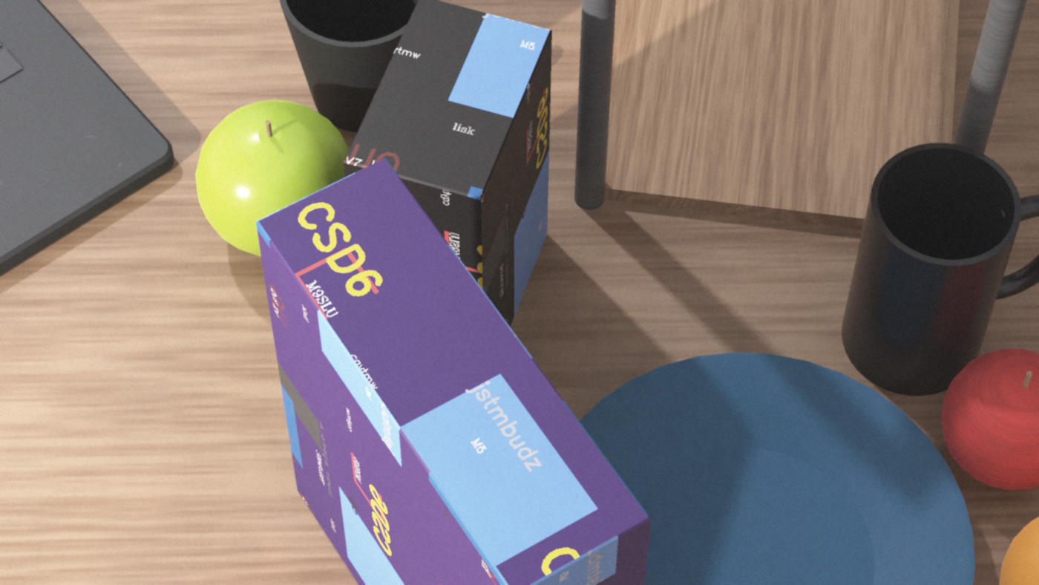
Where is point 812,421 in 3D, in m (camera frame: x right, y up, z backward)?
(0.133, -0.059, -1.093)

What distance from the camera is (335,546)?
1065 millimetres

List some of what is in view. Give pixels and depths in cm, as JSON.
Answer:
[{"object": "cup", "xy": [346, 64], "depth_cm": 113.5}]

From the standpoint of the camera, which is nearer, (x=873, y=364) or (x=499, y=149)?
(x=499, y=149)

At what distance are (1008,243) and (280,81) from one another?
0.39 m

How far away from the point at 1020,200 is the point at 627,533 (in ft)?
1.03

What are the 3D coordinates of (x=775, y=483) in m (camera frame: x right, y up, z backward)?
(0.115, -0.086, -1.083)

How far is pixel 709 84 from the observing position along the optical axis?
1.20 m

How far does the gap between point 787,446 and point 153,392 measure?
29.4 cm

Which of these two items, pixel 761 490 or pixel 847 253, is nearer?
pixel 761 490

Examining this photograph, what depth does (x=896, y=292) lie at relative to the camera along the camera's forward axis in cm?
105.2

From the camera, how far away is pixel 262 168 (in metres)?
1.10

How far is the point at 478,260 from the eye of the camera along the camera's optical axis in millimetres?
1021

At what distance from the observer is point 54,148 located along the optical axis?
46.21 inches

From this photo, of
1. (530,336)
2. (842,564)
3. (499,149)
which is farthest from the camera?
(530,336)

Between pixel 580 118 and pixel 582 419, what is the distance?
14.1 cm

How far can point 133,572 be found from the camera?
1062 millimetres

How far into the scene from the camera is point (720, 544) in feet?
3.50
